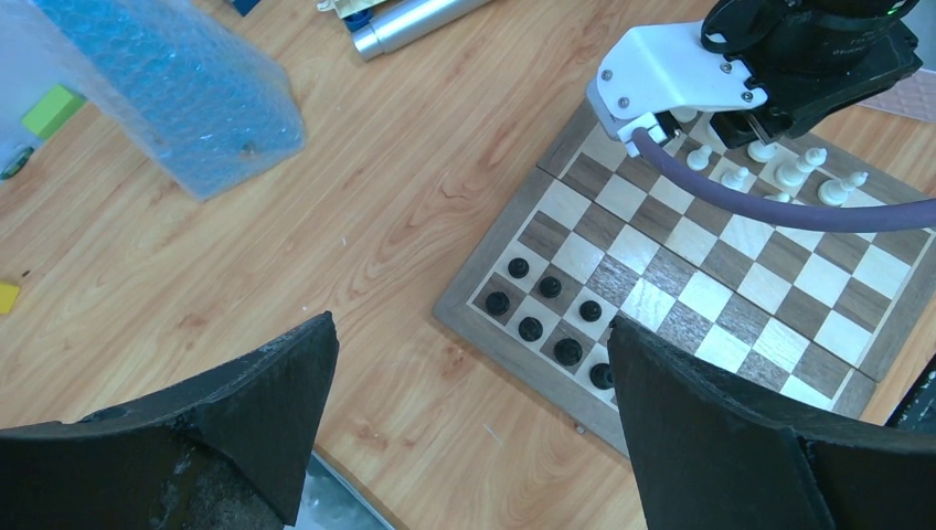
What forward distance along the tool axis separates the fingertips from the brown-and-cream wooden chessboard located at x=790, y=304?
a. 0.12 metres b. 0.07 metres c. 0.04 metres d. 0.02 metres
a
Whether the brown-and-cream wooden chessboard is to the gripper's right.
a. Yes b. No
a
